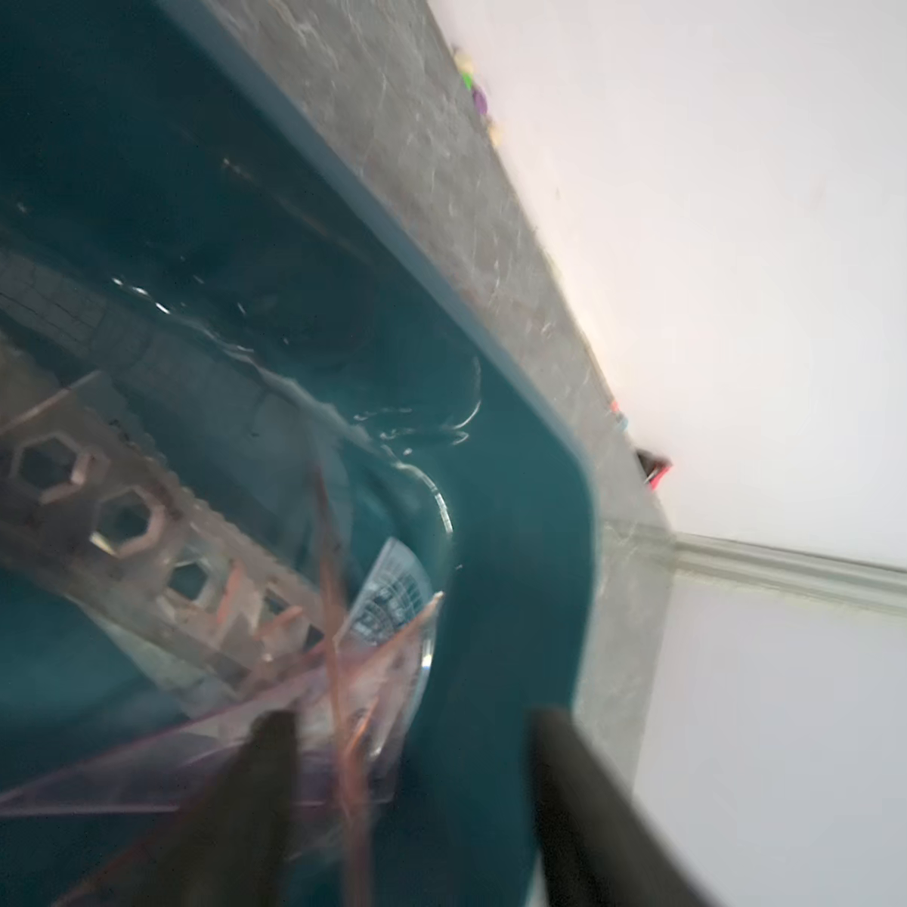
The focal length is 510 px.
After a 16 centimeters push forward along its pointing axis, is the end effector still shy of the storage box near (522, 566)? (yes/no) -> No
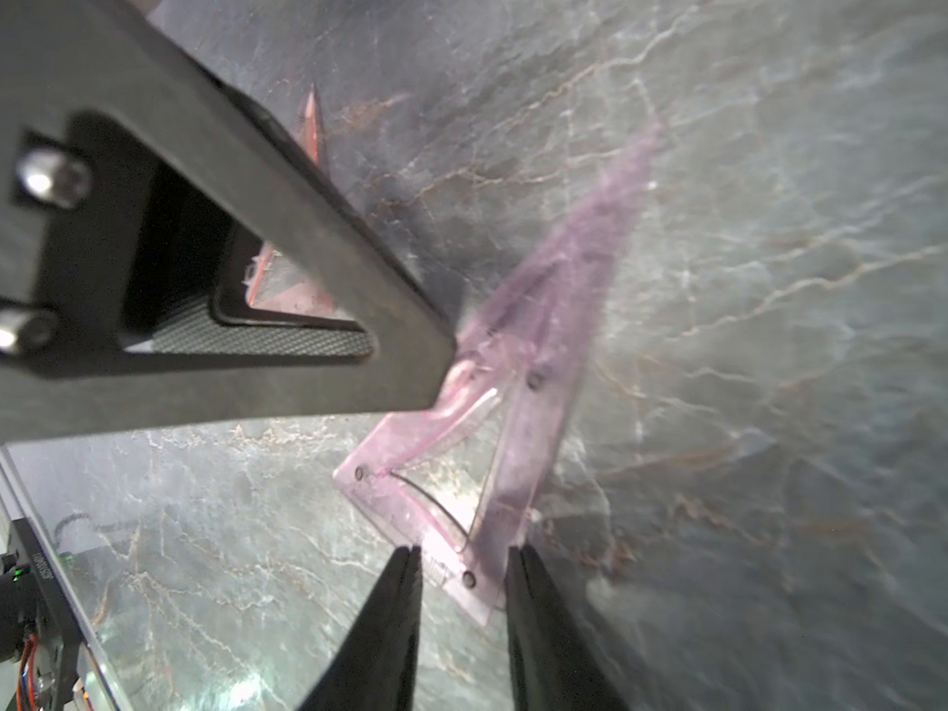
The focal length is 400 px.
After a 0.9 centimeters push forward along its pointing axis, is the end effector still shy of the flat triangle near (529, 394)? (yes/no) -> Yes
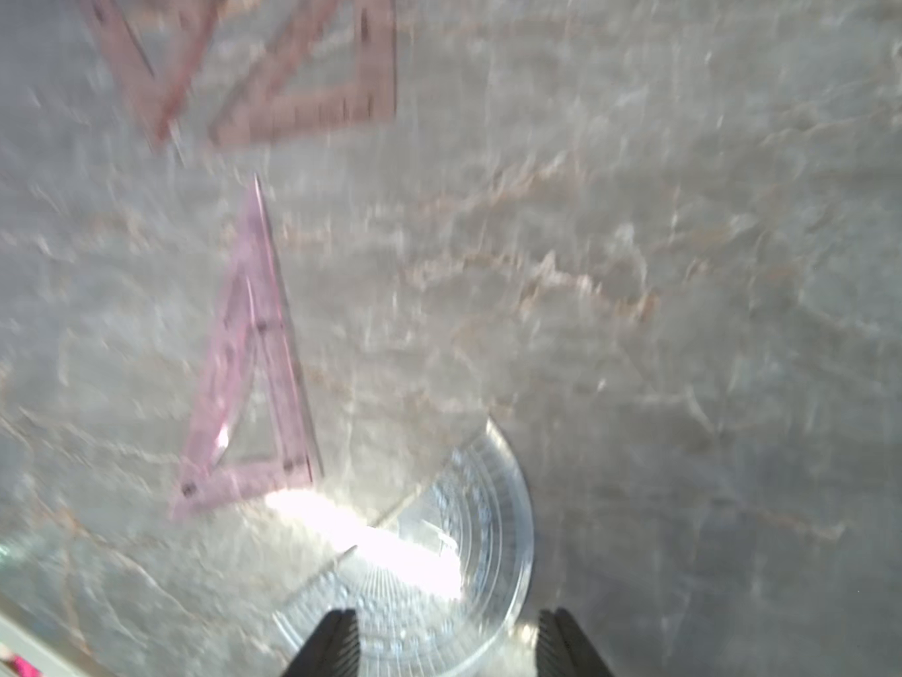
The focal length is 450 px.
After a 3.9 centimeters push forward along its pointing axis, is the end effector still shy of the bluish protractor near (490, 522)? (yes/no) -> Yes
